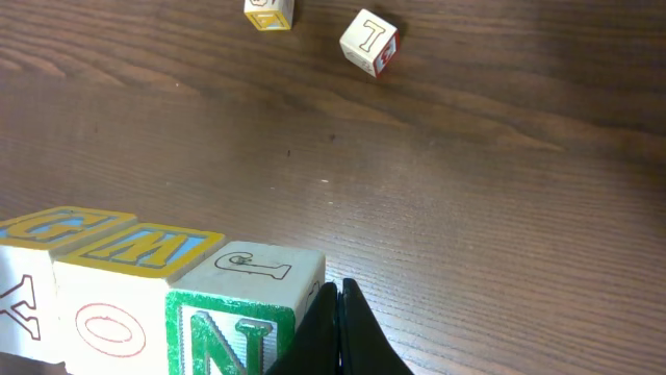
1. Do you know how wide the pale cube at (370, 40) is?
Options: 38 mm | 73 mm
38 mm
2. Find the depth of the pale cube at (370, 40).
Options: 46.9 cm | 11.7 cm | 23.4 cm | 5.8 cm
23.4 cm
